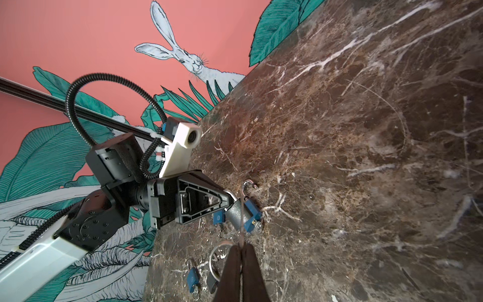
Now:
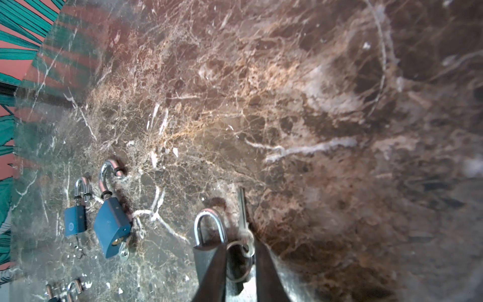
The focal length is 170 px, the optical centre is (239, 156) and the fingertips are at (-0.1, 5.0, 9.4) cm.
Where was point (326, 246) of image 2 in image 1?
[383, 213]
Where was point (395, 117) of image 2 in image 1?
[412, 155]
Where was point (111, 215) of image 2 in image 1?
[252, 206]
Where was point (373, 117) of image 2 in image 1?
[401, 155]
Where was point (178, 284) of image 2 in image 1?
[293, 245]
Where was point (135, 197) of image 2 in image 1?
[264, 199]
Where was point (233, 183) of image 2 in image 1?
[330, 188]
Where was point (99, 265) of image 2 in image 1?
[234, 242]
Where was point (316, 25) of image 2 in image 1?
[372, 118]
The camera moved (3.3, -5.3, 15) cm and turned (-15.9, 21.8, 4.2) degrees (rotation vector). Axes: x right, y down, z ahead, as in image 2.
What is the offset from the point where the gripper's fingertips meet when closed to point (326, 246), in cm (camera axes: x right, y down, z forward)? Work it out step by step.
Same point in image 1: (383, 213)
Lens distortion: small
Without the rotation = (383, 213) rotated by (15.9, -21.8, -4.2) degrees = (294, 151)
Disparity in y = 151 - 246 = -95 px
Pixels from centre = 151 - 156 = -5 px
Depth = (focal length * move down - pixels from centre * move ahead) / disparity = (170 * (-5.3) - (-5) * 15) / (-95) = (-901 - (-75)) / (-95) = -826 / (-95) = 8.7 cm
Right of the camera ≈ 4.5 cm
Down from the camera ≈ 4.3 cm
Offset = (right, down, depth) - fingertips = (4.5, 4.3, 8.7) - (-0.1, 5.0, 9.4) = (4.6, -0.7, -0.7) cm
Would closing now pinch that exact spot? maybe
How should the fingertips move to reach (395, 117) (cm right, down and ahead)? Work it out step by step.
Same point in image 1: (412, 155)
Lens distortion: small
Without the rotation = (412, 155) rotated by (15.9, -21.8, -4.2) degrees = (316, 104)
Disparity in x = 316 - 395 = -79 px
Pixels from centre = 316 - 239 = 77 px
Depth = (focal length * move right - pixels from centre * move ahead) / disparity = (170 * 3.3 - 77 * 15) / (-79) = (561 - 1155) / (-79) = -594 / (-79) = 7.5 cm
Right of the camera = (x - centre x) * depth / focal length = (395 - 239) * 7.5 / 170 = 6.9 cm
Down from the camera = (y - centre y) * depth / focal length = (117 - 156) * 7.5 / 170 = -1.7 cm
Offset = (right, down, depth) - fingertips = (6.9, -1.7, 7.5) - (-0.1, 5.0, 9.4) = (7.0, -6.7, -1.9) cm
Would closing now pinch that exact spot? no
